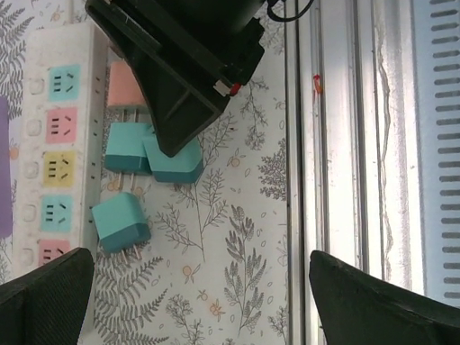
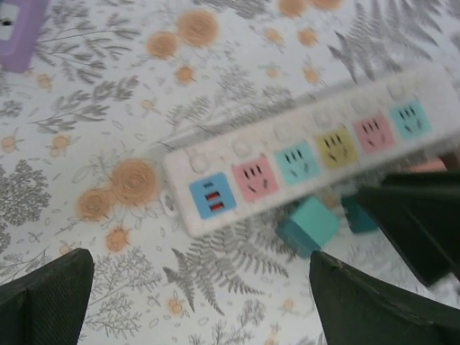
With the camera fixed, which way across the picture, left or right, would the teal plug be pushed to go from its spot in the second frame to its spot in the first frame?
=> Left
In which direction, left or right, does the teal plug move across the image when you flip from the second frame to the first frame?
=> Left
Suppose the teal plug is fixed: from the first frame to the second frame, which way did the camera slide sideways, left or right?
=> Left
